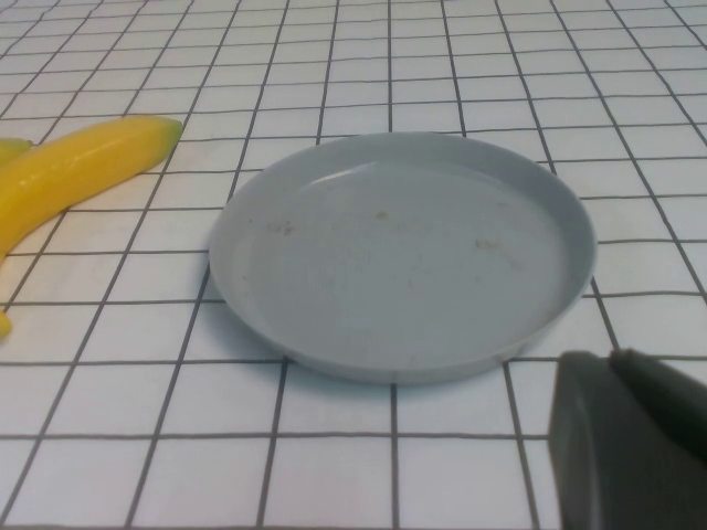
Input: Camera-to-point at [383, 309] range? A rough figure will do.
Output: About 32 centimetres.
Input: Which would the camera see as farther away: the point at [87, 508] or the point at [157, 314]?
Output: The point at [157, 314].
Input: which is nearer, the point at [622, 275] or the point at [668, 86]
Output: The point at [622, 275].
Input: Estimate the distance from the camera to the point at [378, 213]. A rough figure will do.
Output: About 37 centimetres.
Input: Guess how far the point at [183, 278] is from the lens. A rough figure will do.
Output: About 35 centimetres.
